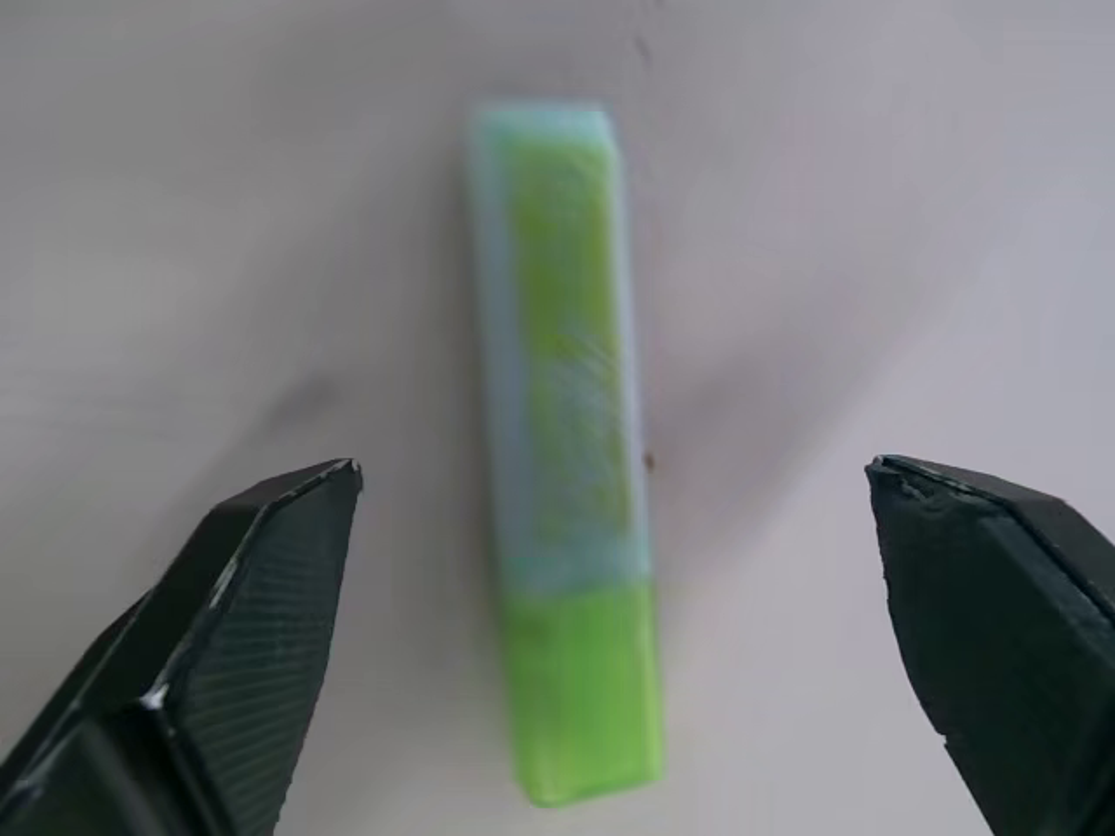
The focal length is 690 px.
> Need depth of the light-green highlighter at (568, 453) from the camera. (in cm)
Approx. 10.5cm
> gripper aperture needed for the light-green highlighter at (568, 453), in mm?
Approx. 24mm
